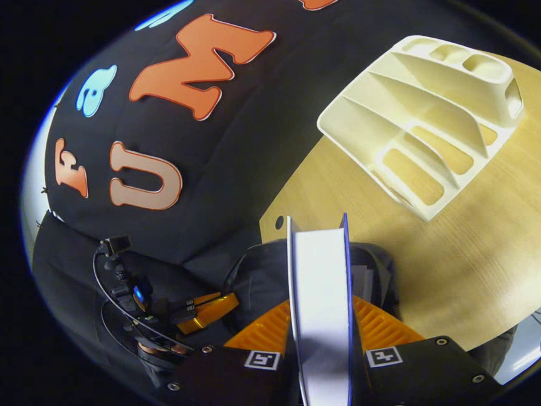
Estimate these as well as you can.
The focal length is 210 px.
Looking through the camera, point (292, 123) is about 59.9 centimeters away.
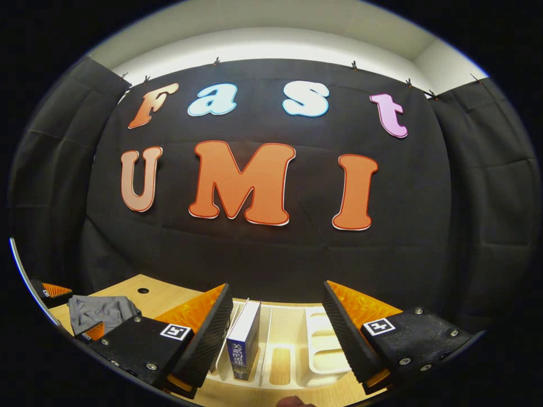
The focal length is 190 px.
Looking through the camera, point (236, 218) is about 59.9 centimeters away.
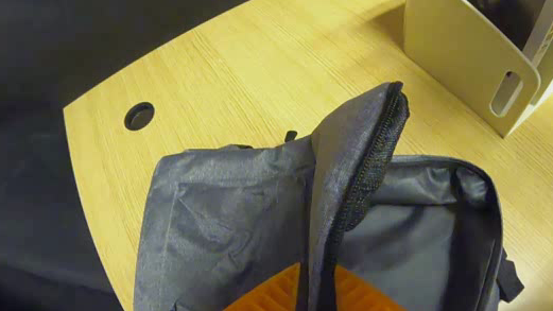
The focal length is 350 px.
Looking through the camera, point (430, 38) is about 40.8 centimeters away.
